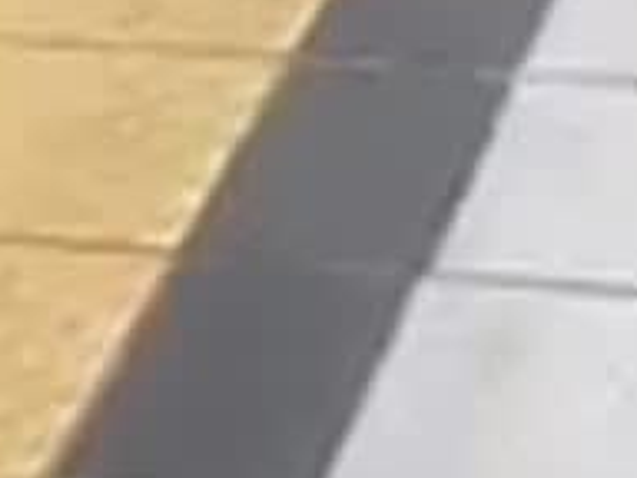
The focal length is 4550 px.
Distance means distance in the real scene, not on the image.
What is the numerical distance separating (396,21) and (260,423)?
508 mm

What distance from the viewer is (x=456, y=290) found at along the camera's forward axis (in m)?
2.69

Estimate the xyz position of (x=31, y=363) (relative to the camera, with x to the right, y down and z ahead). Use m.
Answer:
(-0.17, 0.07, 2.64)

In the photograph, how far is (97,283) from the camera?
8.93ft

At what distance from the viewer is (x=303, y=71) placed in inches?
116

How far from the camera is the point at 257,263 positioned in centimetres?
272

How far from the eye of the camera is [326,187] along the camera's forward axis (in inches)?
110

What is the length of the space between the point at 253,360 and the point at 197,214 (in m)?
0.19

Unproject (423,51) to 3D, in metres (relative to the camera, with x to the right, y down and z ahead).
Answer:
(0.07, -0.12, 2.96)

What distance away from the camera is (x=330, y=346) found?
2631 mm

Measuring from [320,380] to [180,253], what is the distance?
184mm

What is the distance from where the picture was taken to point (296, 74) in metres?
2.95

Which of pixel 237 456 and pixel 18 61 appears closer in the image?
pixel 237 456

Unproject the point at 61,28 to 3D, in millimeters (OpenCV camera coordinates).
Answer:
(-171, -141, 3032)

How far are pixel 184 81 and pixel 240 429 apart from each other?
459mm

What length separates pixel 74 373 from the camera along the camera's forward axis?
2.63 m

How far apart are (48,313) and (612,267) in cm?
34

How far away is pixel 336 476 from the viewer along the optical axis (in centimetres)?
251

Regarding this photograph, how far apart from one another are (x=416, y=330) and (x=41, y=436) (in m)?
0.23
